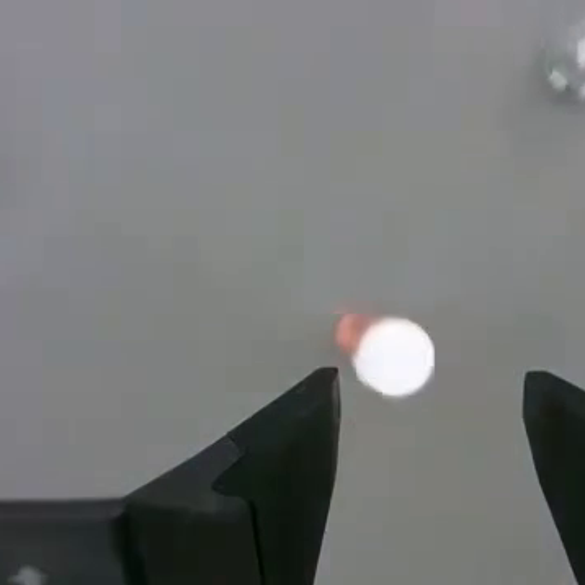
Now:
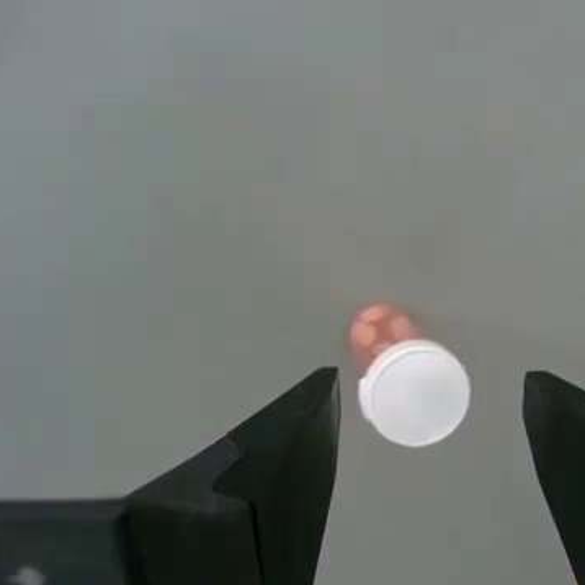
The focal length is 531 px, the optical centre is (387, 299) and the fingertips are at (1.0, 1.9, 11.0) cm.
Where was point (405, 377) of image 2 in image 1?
[381, 345]
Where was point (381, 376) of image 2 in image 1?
[364, 348]
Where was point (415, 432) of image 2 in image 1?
[397, 384]
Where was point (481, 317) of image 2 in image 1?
[431, 300]
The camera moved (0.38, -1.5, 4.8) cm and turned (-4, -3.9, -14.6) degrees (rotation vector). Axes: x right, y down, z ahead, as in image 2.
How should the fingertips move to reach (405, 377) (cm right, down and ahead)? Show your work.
In image 1: (381, 345)
Lens distortion: small
With the camera's turn undone = (381, 345) rotated by (4, 3.9, 14.6) degrees = (410, 310)
Disparity in y = 310 - 377 = -67 px
Pixels from centre = 310 - 299 = 11 px
Depth = (focal length * move down - pixels from centre * move ahead) / disparity = (531 * (-1.5) - 11 * 4.8) / (-67) = (-796.5 - 52.8) / (-67) = -849.3 / (-67) = 12.7 cm
Right of the camera = (x - centre x) * depth / focal length = (405 - 387) * 12.7 / 531 = 0.4 cm
Down from the camera = (y - centre y) * depth / focal length = (377 - 299) * 12.7 / 531 = 1.9 cm
From the fingertips = (right, down, depth) - fingertips = (0.4, 1.9, 12.7) - (1.0, 1.9, 11.0) = (-0.6, 0.0, 1.7) cm
Is that point where the fingertips would close? no
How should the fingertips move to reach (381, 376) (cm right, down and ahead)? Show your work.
In image 1: (364, 348)
Lens distortion: small
With the camera's turn undone = (364, 348) rotated by (4, 3.9, 14.6) degrees = (393, 308)
Disparity in y = 308 - 376 = -68 px
Pixels from centre = 308 - 299 = 9 px
Depth = (focal length * move down - pixels from centre * move ahead) / disparity = (531 * (-1.5) - 9 * 4.8) / (-68) = (-796.5 - 43.2) / (-68) = -839.7 / (-68) = 12.3 cm
Right of the camera = (x - centre x) * depth / focal length = (381 - 387) * 12.3 / 531 = -0.1 cm
Down from the camera = (y - centre y) * depth / focal length = (376 - 299) * 12.3 / 531 = 1.8 cm
From the fingertips = (right, down, depth) - fingertips = (-0.1, 1.8, 12.3) - (1.0, 1.9, 11.0) = (-1.1, -0.1, 1.3) cm
Is that point where the fingertips would close? maybe
